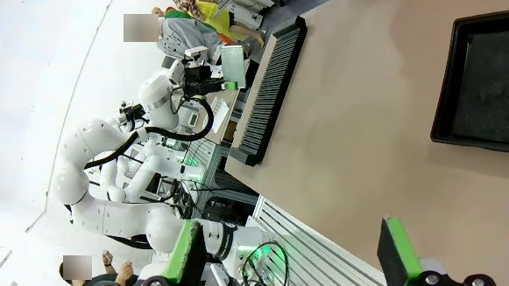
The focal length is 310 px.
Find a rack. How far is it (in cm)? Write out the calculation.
Location: (272, 87)
Endpoints: (244, 162), (296, 17)
Apparent size = sqrt((296 - 244)**2 + (162 - 17)**2) = 154 px
Physical size ~ 47.2 cm
Depth = focal length * physical size / apparent size = 310 * 47.2 / 154 = 95.0 cm
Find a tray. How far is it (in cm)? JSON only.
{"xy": [486, 81], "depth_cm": 34.8}
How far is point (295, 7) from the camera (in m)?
3.890
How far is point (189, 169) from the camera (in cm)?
223.6
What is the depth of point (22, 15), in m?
3.483
